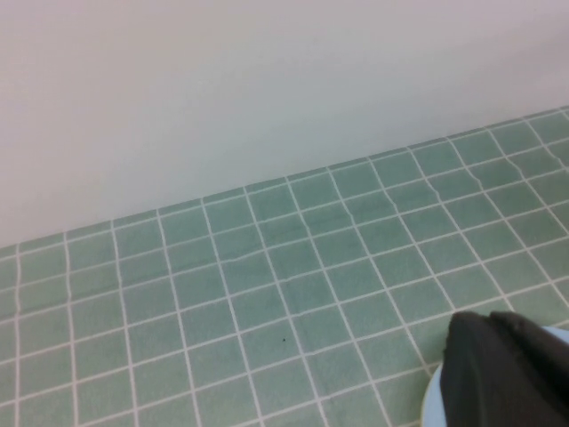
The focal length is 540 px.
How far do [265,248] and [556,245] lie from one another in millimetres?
281

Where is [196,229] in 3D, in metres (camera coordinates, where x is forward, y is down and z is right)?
(0.586, 0.011, -0.097)

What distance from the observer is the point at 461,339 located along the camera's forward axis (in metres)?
0.10

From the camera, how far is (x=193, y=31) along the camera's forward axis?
0.45 meters

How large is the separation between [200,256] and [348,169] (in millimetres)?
195

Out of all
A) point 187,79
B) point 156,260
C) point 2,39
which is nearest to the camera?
point 2,39

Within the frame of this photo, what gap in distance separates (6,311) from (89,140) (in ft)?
0.63

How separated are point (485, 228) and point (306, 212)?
0.603ft

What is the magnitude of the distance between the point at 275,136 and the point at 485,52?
0.23 meters

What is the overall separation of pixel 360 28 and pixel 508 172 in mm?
233

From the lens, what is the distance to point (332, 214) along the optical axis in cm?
58.0

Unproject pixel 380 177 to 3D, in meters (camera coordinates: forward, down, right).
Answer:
(0.605, -0.046, 0.106)

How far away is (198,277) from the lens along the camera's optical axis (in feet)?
1.78

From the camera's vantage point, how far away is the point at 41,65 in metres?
0.44

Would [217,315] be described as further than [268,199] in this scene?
No

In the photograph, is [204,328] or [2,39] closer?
[2,39]

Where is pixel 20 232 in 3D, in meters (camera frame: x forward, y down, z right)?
(0.579, 0.015, -0.282)

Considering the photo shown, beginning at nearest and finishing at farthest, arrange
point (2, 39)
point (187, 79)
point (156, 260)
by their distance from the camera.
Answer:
point (2, 39), point (187, 79), point (156, 260)

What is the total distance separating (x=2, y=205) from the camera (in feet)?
1.79

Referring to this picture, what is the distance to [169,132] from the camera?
0.52 m

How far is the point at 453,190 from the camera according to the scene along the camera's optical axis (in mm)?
582

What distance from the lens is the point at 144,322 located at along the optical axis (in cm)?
51.5
